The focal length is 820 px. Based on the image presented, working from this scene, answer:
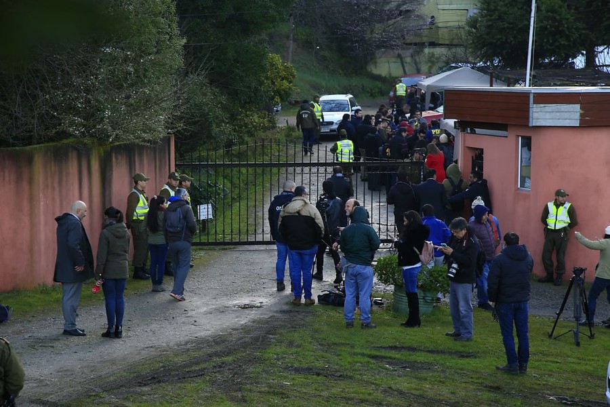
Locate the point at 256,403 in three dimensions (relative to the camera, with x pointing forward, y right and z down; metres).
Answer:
(7.70, -0.46, 1.88)

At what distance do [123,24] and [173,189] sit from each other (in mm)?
11080

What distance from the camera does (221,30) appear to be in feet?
78.4

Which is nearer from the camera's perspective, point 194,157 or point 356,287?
point 356,287

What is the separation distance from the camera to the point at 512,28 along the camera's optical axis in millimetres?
37656

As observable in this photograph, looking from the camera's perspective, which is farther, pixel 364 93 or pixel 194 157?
pixel 364 93

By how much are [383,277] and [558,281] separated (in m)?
4.41

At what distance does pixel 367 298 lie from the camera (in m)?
11.0

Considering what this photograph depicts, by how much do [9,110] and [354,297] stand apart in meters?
6.00

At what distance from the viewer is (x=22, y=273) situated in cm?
1191

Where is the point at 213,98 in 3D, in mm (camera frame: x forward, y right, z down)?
(22672, -2521, -2896)

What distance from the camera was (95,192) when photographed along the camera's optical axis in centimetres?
1363

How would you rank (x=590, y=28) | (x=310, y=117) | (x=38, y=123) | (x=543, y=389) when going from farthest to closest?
(x=590, y=28)
(x=310, y=117)
(x=38, y=123)
(x=543, y=389)

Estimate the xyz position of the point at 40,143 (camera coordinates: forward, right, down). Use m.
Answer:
(13.01, -4.20, -0.95)

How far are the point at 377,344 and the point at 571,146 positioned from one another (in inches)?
258

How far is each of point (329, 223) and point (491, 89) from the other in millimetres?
4851

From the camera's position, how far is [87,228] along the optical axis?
13438 mm

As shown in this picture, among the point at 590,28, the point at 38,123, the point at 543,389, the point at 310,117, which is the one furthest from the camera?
the point at 590,28

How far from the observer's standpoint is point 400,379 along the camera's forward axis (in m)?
8.73

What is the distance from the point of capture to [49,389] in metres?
8.06

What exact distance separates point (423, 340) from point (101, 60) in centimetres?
670

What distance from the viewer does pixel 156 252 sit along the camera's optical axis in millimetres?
12984

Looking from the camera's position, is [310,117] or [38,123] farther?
[310,117]
